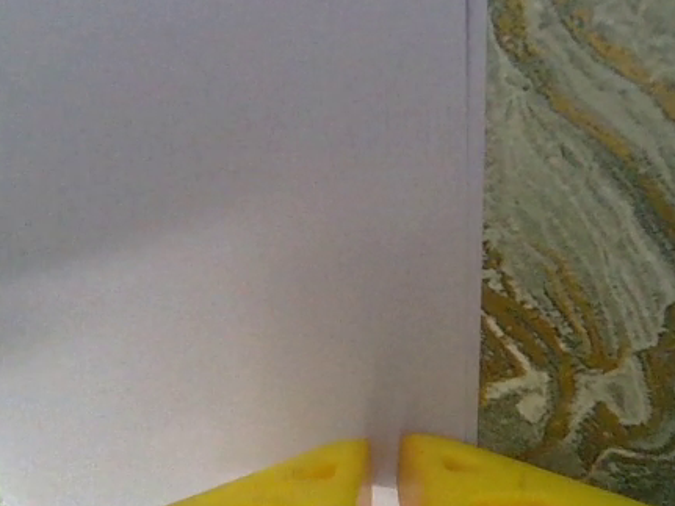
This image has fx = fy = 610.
Determine the distance from pixel (310, 237) to pixel (595, 91). Answer in mm. 41 millimetres
Pick the nearer of pixel (619, 323) and pixel (398, 484). Pixel (619, 323)
Tell me how far into the scene pixel (21, 152) sits, measured from the camera. Answer in mm. 113 millimetres
ok so pixel (310, 237) and pixel (595, 91), which one is further away from the camera in this shot Pixel (310, 237)
What is the depth value of pixel (525, 35) in mm? 61 millimetres
How far from pixel (21, 152) is pixel (619, 323) in mm? 103 millimetres
In this picture, how far from the camera is pixel (168, 254) in mm? 100 millimetres
Estimate the real-world distance between pixel (168, 254) and pixel (525, 35). Answer in mm. 65 millimetres
